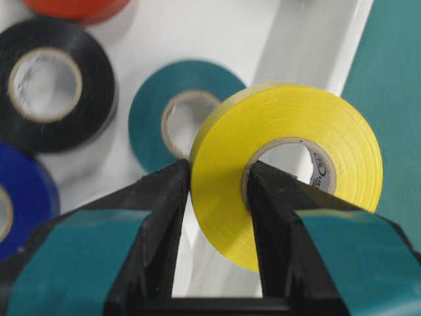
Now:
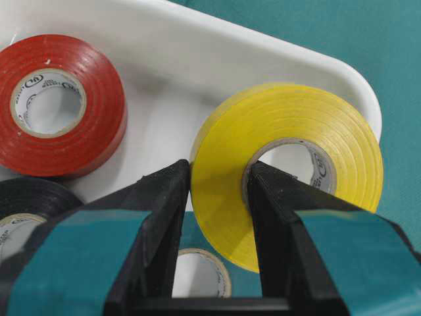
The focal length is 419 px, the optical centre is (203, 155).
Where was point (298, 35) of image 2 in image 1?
out of view
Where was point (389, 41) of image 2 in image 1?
out of view
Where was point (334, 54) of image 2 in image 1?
out of view
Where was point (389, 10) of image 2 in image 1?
out of view
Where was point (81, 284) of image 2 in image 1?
on the gripper
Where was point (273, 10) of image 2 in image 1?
out of view
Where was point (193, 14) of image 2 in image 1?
out of view
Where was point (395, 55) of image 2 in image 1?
out of view
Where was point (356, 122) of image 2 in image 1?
moved
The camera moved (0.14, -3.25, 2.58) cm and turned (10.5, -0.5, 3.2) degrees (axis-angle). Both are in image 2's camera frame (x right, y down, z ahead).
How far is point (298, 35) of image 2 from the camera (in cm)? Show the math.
Match in image 1: out of view, so can't triangulate
Estimated depth ≈ 25.6 cm
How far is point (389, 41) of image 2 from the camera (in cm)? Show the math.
Match in image 1: out of view, so can't triangulate
Estimated depth ≈ 26.3 cm
